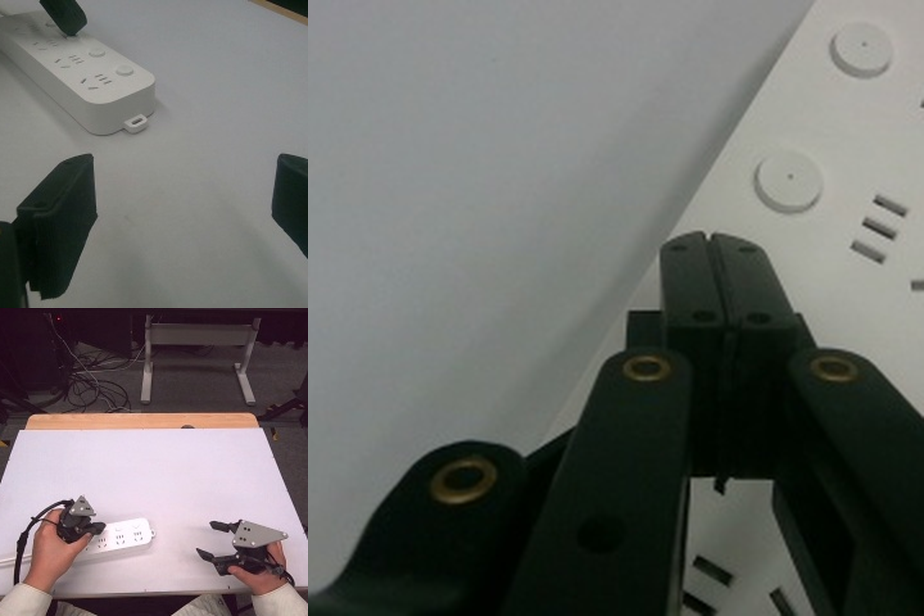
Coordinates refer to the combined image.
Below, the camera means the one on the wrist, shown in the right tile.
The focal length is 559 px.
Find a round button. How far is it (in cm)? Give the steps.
Location: (789, 183)
Endpoints: (756, 182), (820, 182)
Size in pixels = 820 - 756 = 64 px
True size ~ 1.5 cm
Depth = focal length * true size / size in pixels = 559 * 1.5 / 64 = 13.1 cm
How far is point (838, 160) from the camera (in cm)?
12.9
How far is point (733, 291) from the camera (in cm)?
8.9
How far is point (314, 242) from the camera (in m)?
0.151
